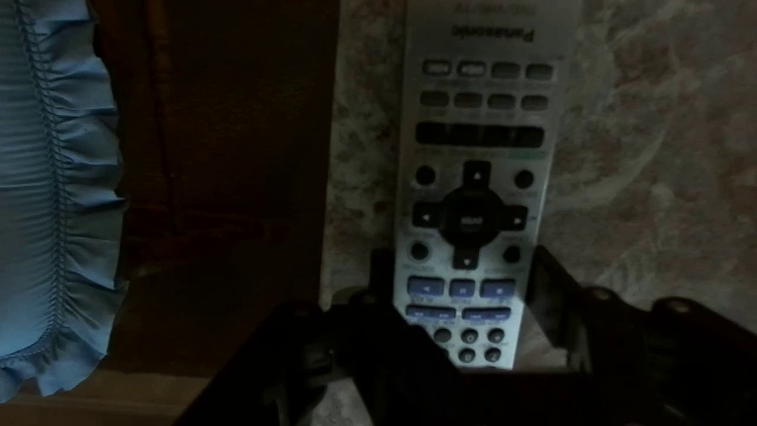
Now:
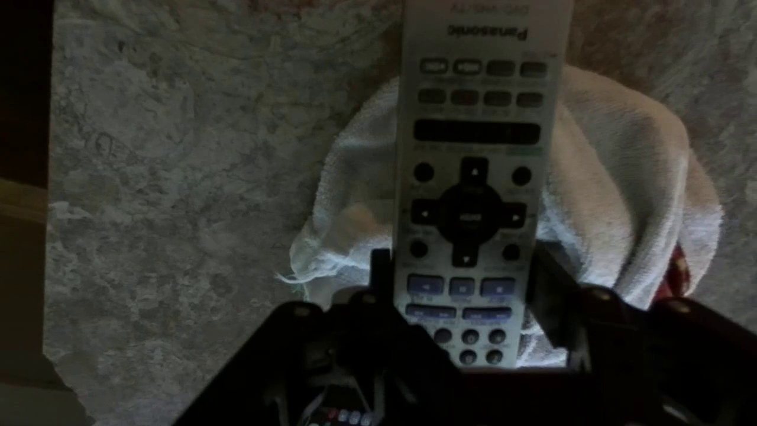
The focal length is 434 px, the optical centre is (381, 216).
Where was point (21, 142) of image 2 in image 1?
[174, 339]
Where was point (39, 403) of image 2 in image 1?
out of view
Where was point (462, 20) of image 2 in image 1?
moved
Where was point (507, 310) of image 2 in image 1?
moved
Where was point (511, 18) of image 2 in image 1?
moved
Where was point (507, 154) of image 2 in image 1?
moved
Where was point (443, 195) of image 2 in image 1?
moved
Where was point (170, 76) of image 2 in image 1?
out of view
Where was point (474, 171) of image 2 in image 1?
moved
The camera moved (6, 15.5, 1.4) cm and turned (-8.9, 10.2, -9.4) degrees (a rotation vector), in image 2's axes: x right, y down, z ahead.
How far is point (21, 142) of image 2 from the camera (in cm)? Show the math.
In image 1: (174, 339)
Lens distortion: small
With the camera's turn undone = (174, 339) rotated by (8.9, -10.2, 9.4) degrees = (63, 234)
Disparity in y = 234 - 142 = 92 px
Pixels from centre = 234 - 216 = 18 px
Depth = (focal length * move down - pixels from centre * move ahead) / disparity = (434 * 15.5 - 18 * 1.4) / 92 = (6727 - 25.2) / 92 = 6701.8 / 92 = 72.8 cm
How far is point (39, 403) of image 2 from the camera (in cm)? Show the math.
In image 1: out of view, so can't triangulate
Depth by eye ≈ 44.2 cm
